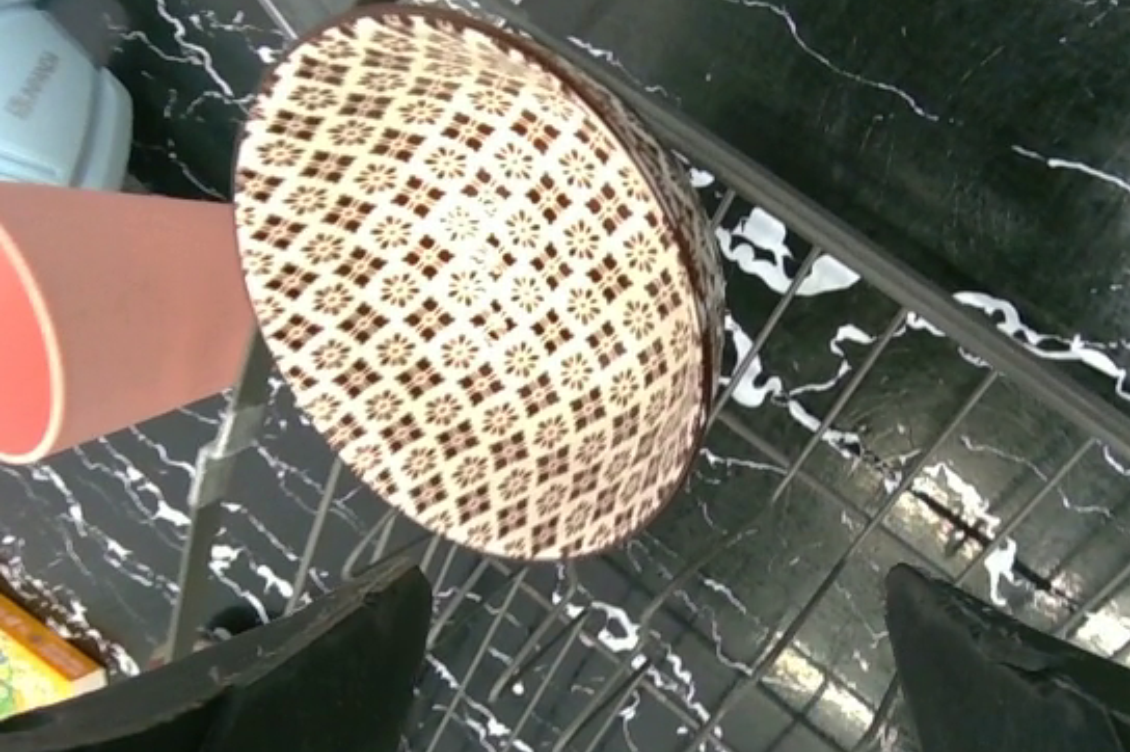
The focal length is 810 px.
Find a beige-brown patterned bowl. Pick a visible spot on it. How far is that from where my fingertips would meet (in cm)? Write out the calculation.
Where the fingertips would meet: at (657, 578), depth: about 14.9 cm
Beige-brown patterned bowl: at (478, 279), depth: about 21.3 cm
Ahead = object depth - fingertip depth = 21.3 - 14.9 = 6.4 cm
Right of the fingertips: about -4.8 cm
Down from the fingertips: about -7.0 cm
Straight-line distance = sqrt(ahead^2 + right^2 + down^2) = sqrt(6.4^2 + (-4.8)^2 + (-7.0)^2) = 10.6 cm
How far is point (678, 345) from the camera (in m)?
0.192
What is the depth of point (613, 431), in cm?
20.3
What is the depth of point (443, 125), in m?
0.184
